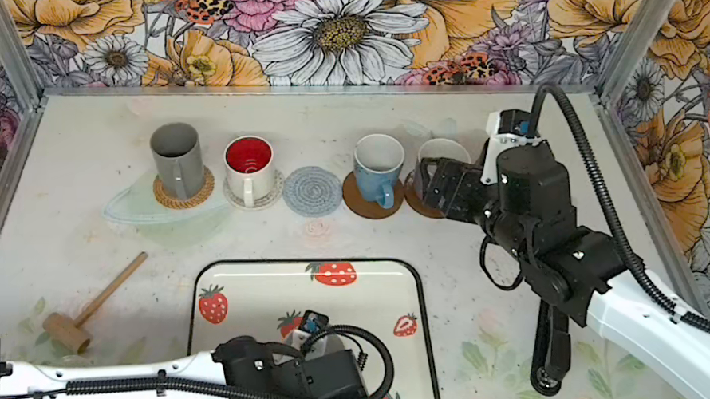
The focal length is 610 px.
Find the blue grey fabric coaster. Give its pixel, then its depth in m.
(311, 191), 1.079 m
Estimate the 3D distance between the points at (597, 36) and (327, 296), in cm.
75.4
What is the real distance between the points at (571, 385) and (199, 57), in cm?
86.8
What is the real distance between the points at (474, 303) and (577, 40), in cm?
59.9
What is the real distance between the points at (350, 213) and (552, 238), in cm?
47.5
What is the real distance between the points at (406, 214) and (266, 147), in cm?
27.1
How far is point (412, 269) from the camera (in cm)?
96.7
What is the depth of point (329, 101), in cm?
126.3
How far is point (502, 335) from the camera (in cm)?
91.4
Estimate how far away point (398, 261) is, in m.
0.974
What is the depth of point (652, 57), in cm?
115.9
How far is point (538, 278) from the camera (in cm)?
59.0
